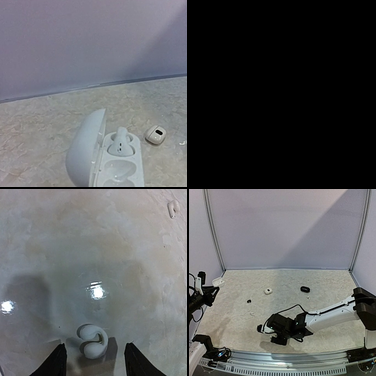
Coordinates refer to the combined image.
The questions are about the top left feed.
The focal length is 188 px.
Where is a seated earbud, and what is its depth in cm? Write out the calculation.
Pixel: (121, 140)
Edges: (113, 138), (131, 147)
Span in the image = √((131 − 113)² + (147 − 138)²) = 20 px
Actual span ≈ 1.1 cm
Distance = focal length × actual span / span in the image = 188 × 1.1 / 20 = 10.3 cm
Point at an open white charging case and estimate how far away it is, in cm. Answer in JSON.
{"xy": [114, 172], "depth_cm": 8.5}
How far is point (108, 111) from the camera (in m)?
0.55
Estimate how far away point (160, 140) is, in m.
0.45
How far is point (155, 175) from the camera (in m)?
0.38
